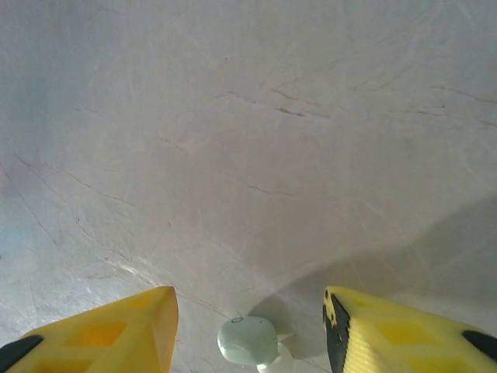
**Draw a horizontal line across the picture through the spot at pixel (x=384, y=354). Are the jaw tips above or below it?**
Above.

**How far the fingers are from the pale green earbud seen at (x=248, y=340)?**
About 0.016 m.

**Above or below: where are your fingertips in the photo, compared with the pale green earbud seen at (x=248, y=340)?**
Above.

